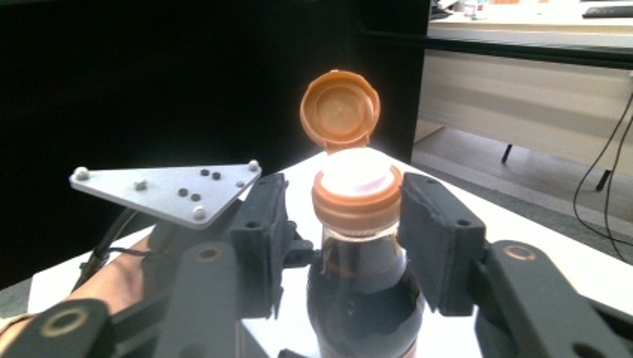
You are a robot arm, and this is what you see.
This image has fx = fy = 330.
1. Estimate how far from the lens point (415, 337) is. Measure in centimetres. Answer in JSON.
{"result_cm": 16.8}
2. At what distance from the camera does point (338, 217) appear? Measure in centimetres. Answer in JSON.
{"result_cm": 12.6}
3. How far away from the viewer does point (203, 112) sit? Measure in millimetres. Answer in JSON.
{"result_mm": 1089}
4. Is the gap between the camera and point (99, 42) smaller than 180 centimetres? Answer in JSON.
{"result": true}
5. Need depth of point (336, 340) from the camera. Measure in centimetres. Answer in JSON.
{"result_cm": 15.7}
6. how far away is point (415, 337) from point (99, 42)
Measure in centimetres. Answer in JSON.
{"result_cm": 105.9}
